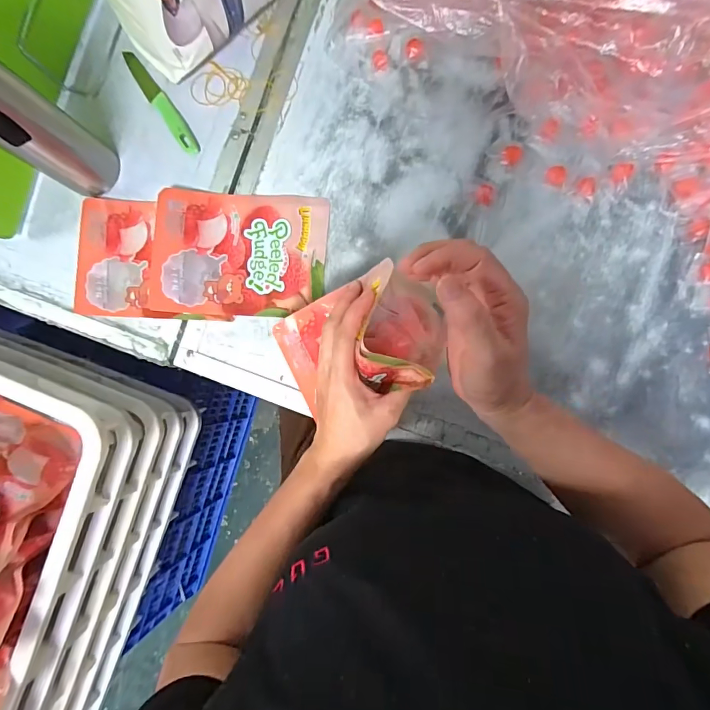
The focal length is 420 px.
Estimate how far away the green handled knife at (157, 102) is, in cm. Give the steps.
Edge pixels: (125, 52), (197, 154)
Actual size across the line of sight ≈ 17.0 cm
Apparent size = √((197 - 125)² + (154 - 52)²) = 125 px
Depth = focal length · actual size / apparent size = 420 · 17.0 / 125 = 57.1 cm
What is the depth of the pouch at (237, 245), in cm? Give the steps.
Edge pixels: (151, 253), (325, 253)
Actual size across the line of sight ≈ 22.2 cm
Apparent size = 325 - 151 = 174 px
Depth = focal length · actual size / apparent size = 420 · 22.2 / 174 = 53.6 cm
